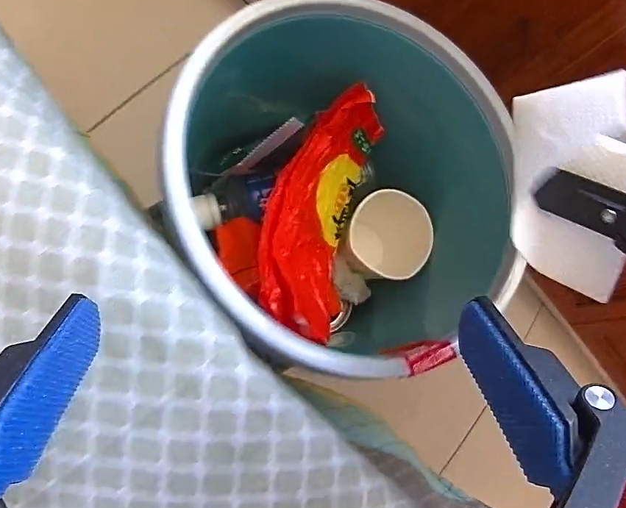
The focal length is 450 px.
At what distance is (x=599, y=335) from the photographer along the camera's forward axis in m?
0.706

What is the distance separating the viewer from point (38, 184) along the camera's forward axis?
5.09 inches

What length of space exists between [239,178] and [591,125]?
0.250 m

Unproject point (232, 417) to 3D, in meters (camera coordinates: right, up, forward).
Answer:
(-0.025, -0.055, 0.142)

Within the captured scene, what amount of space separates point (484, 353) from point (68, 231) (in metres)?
0.127

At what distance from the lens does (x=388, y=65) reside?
0.305 metres

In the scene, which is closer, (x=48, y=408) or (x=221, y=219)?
(x=48, y=408)

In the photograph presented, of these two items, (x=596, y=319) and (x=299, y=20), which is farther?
(x=596, y=319)

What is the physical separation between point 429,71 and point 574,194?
17.9cm

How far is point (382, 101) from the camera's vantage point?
0.339m

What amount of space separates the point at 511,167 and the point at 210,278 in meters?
0.211

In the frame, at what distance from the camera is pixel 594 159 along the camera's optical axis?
156mm

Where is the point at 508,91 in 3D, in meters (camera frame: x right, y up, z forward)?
(0.238, 0.184, 0.480)

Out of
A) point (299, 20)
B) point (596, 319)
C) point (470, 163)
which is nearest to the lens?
point (299, 20)

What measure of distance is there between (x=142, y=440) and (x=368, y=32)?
10.80 inches

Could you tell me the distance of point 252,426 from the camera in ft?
0.472

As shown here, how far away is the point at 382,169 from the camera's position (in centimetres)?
39.9

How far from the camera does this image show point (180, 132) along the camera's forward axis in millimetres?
202

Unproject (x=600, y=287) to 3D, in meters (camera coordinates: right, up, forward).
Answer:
(0.124, -0.019, 0.167)

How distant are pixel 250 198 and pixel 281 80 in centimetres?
9.2

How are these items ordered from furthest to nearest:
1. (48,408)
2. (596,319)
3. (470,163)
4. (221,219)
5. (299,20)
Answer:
(596,319)
(221,219)
(470,163)
(299,20)
(48,408)

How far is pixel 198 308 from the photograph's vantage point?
5.84 inches

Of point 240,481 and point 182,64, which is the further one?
point 182,64
